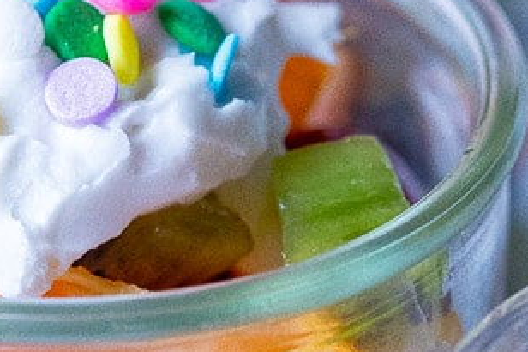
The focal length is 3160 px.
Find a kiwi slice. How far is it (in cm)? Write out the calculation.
Location: (175, 246)
Endpoints: (83, 265), (247, 229)
Size in pixels = sqrt((247 - 83)**2 + (265 - 229)**2) = 168 px
Real size ~ 1.6 cm
Distance = focal length * real size / size in pixels = 3160 * 1.6 / 168 = 30.1 cm
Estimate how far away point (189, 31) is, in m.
0.314
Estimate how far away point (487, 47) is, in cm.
32.4
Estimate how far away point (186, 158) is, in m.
0.305
